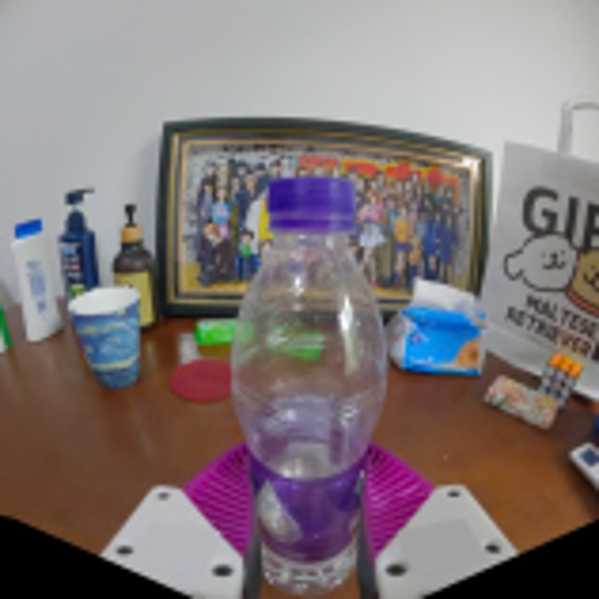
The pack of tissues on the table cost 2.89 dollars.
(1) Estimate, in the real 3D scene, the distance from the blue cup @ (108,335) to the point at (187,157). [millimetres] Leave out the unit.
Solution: 343
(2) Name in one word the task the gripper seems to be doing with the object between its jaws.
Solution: Grasping
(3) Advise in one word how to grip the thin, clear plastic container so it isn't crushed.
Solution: Gently
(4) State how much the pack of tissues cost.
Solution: The pack of tissues cost 2.89 dollars.
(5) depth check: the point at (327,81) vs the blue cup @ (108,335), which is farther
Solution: point at (327,81)
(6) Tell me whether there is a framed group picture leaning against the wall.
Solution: Yes, there is.
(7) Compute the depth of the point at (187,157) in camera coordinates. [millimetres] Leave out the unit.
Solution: 512
